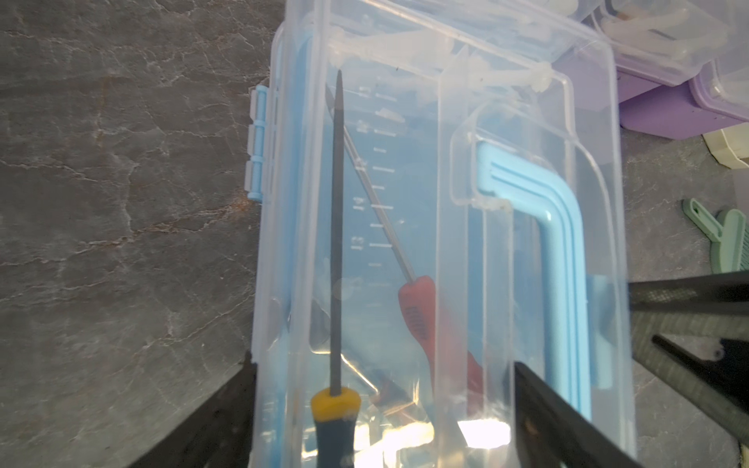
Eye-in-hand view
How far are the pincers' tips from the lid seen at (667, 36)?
0.31 m.
